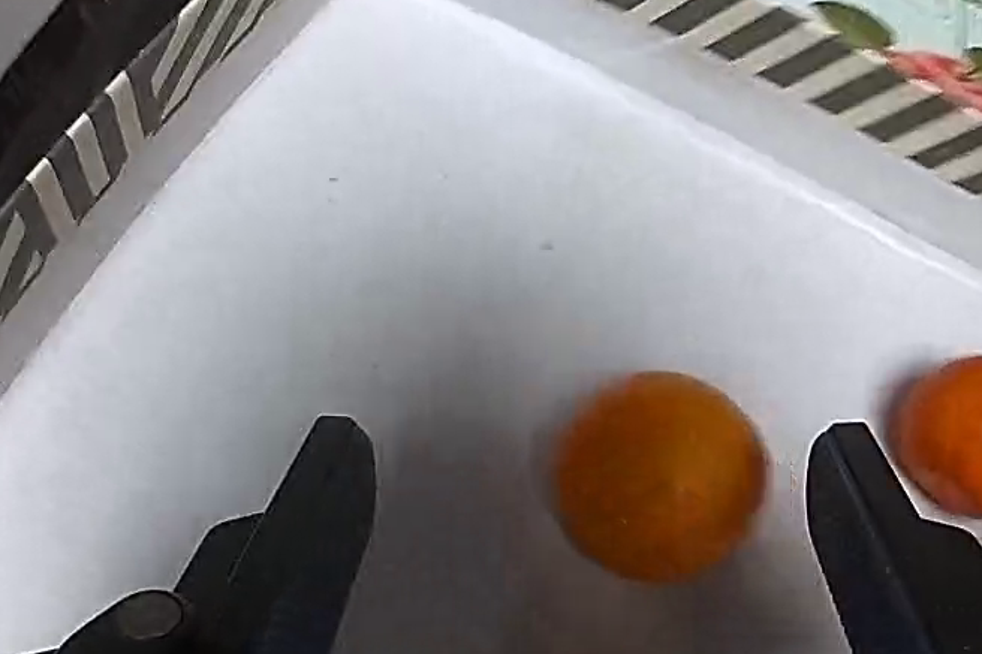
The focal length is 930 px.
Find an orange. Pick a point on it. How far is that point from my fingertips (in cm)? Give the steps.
Where the fingertips would meet: pixel (586, 463), depth ≈ 13.1 cm
Orange: pixel (660, 470), depth ≈ 14.0 cm
Forward = object depth - fingertip depth = 14.0 - 13.1 = 0.9 cm
Right of the fingertips ≈ 1.2 cm
Down from the fingertips ≈ 0.4 cm
Distance = sqrt(forward^2 + right^2 + down^2) = sqrt(0.9^2 + 1.2^2 + 0.4^2) = 1.6 cm
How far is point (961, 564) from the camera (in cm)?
8.5
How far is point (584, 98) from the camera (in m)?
0.21
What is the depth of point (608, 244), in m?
0.19
